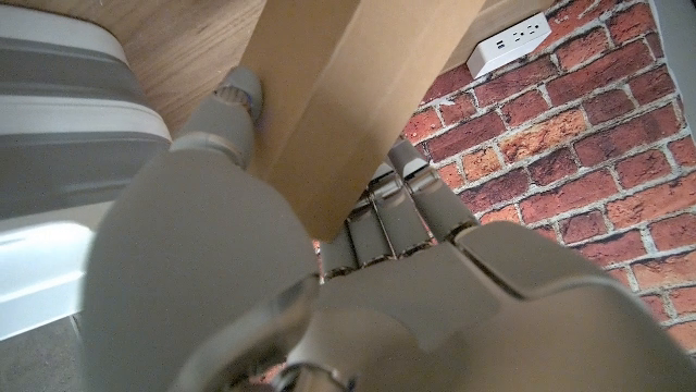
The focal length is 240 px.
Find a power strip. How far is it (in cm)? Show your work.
Position in the image: (518, 39)
Endpoints: (501, 31), (515, 59)
Size in pixels = √((515 - 501)² + (59 - 31)²) = 31 px
Real size ≈ 6.4 cm
Distance from the camera = focal length · real size / size in pixels = 240 · 6.4 / 31 = 49.5 cm
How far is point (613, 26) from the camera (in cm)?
52.5
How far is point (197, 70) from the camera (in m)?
0.294
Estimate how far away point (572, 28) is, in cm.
54.5
